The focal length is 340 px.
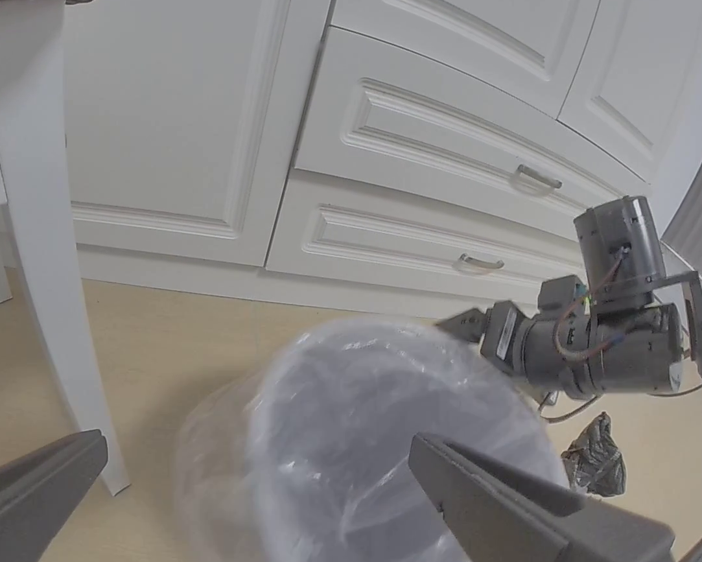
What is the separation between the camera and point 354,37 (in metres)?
0.342

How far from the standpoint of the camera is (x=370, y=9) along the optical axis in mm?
334

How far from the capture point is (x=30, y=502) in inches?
1.62

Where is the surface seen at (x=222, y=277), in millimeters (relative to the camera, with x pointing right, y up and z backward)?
(-213, 6, -532)

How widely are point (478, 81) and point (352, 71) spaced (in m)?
0.175

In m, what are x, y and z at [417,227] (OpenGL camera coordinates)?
(0.112, 0.088, -0.566)

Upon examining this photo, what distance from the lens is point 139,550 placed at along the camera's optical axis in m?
0.236

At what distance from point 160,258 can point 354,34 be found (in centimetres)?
42.7

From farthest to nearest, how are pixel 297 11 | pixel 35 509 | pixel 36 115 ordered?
1. pixel 297 11
2. pixel 36 115
3. pixel 35 509

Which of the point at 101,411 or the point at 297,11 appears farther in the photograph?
the point at 297,11

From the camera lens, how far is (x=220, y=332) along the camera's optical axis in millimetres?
502

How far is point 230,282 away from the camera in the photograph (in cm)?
54.2

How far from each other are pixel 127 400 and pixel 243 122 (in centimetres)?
39.0

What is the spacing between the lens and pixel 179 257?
484mm

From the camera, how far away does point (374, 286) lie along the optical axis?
24.95 inches

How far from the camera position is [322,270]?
56.7 centimetres

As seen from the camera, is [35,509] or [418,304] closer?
[35,509]

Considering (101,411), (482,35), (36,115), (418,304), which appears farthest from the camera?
(418,304)

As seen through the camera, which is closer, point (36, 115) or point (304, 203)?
point (36, 115)

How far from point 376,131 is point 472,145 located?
0.149 meters

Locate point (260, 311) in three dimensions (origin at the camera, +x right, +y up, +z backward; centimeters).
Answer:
(-15.7, -5.4, -57.2)

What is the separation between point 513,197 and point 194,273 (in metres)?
0.546

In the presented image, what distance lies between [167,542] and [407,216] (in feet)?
1.769
